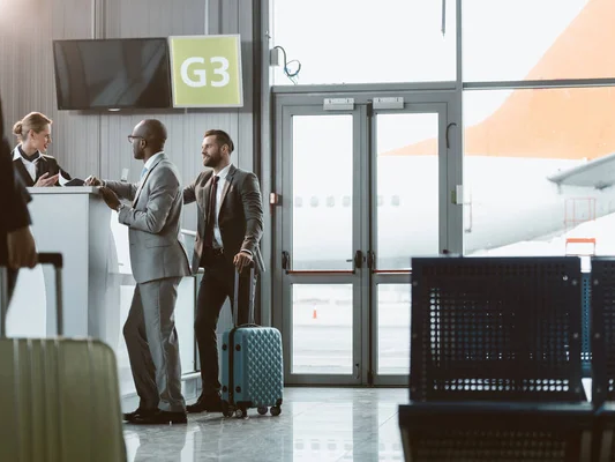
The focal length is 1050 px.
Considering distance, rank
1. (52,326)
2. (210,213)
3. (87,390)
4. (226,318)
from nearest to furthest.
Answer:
1. (87,390)
2. (52,326)
3. (210,213)
4. (226,318)

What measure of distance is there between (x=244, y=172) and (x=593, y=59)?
12.5 ft

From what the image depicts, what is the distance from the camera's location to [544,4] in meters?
9.08

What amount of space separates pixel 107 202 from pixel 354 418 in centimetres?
197

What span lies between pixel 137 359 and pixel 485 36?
15.5 feet

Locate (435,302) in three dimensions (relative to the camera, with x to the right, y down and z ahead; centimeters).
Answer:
(39, 21, 318)

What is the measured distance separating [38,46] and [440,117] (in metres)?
3.68

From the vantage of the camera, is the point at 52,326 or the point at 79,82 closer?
the point at 52,326

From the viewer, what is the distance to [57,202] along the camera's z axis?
5607mm

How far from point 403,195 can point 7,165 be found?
6799 mm

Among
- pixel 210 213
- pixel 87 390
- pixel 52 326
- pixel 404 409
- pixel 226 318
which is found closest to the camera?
pixel 87 390

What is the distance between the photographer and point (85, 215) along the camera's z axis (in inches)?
219

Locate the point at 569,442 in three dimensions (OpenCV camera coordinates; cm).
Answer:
(71, 57, 284)

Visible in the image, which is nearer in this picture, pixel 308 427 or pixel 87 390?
pixel 87 390

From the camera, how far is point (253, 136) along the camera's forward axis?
30.1ft

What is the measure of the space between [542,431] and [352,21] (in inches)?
277

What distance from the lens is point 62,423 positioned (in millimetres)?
2037

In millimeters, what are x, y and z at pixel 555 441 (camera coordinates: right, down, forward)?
(682, 579, 2890)

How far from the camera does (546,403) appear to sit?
2.95 metres

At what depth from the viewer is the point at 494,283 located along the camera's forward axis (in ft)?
10.5

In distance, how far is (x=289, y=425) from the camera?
5894 millimetres

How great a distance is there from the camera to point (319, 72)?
9383 millimetres

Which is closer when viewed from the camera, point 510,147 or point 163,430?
point 163,430
